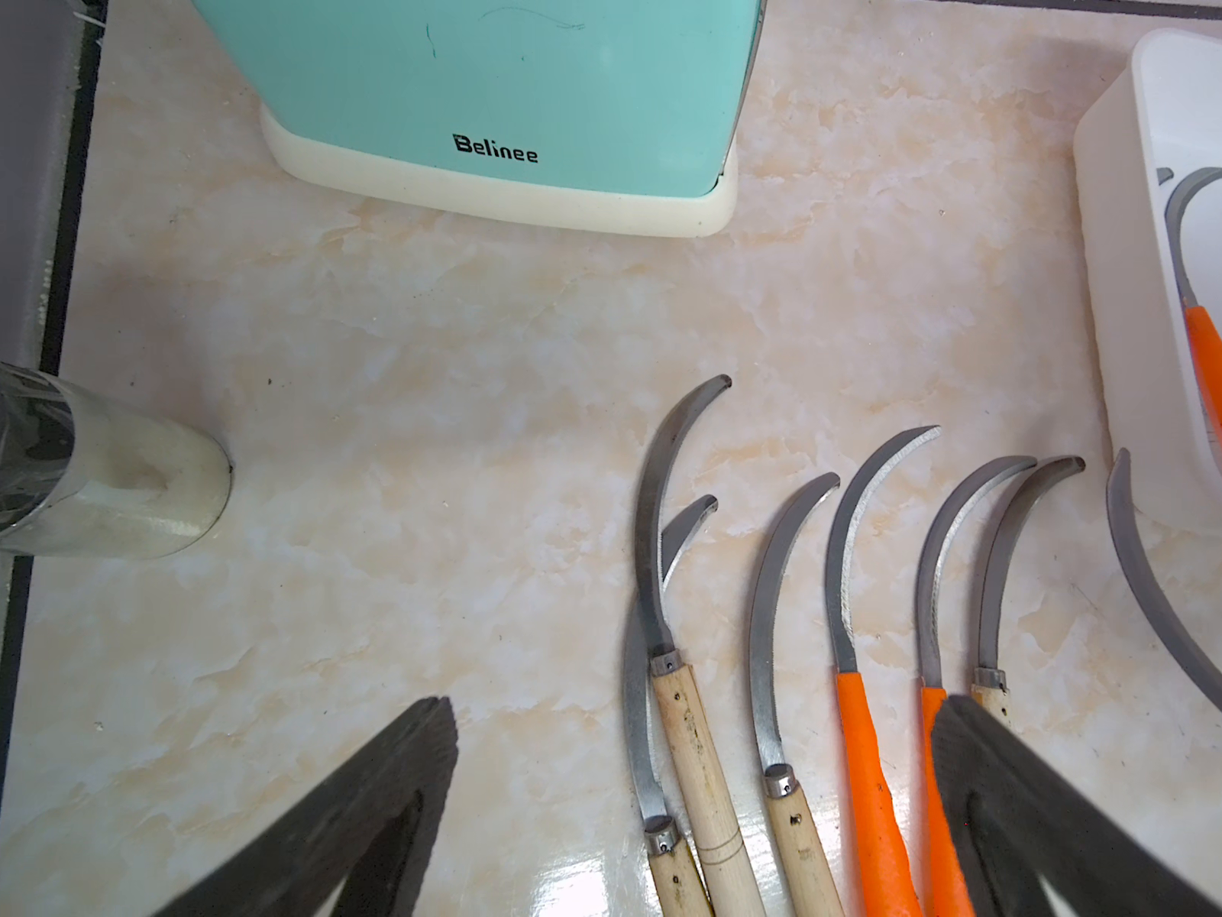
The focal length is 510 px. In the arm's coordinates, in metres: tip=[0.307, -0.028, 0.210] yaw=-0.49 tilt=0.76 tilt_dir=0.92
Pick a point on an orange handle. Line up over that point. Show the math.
Orange handle: at (888, 873)
Spot straight below the gripper: (634, 641)
Error right in the image: about 0.132 m
Error up in the image: about -0.107 m
Image right, in the arm's axes = (cos(yaw), sin(yaw)) = (cos(-0.49), sin(-0.49)) = (0.882, -0.471)
Image up, in the arm's axes = (-sin(yaw), cos(yaw)) = (0.471, 0.882)
Move = error right * image right + error up * image up = 0.132 * (0.882, -0.471) + (-0.107) * (0.471, 0.882) = (0.066, -0.157) m
New position = tip + move = (0.307, -0.028) + (0.066, -0.157) = (0.373, -0.185) m
Length of the move = sqrt(0.066^2 + (-0.157)^2) = 0.170 m
Lined up to begin with (within 0.02 m)? 0.170 >= 0.02, so no
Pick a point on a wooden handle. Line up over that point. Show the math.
Wooden handle: at (684, 720)
Spot straight below the gripper: (634, 641)
Error right in the image: about 0.026 m
Error up in the image: about -0.035 m
Image right, in the arm's axes = (cos(yaw), sin(yaw)) = (cos(-0.49), sin(-0.49)) = (0.882, -0.471)
Image up, in the arm's axes = (-sin(yaw), cos(yaw)) = (0.471, 0.882)
Move = error right * image right + error up * image up = 0.026 * (0.882, -0.471) + (-0.035) * (0.471, 0.882) = (0.006, -0.043) m
New position = tip + move = (0.307, -0.028) + (0.006, -0.043) = (0.313, -0.071) m
Length of the move = sqrt(0.006^2 + (-0.043)^2) = 0.043 m
Lined up to begin with (within 0.02 m)? 0.043 >= 0.02, so no
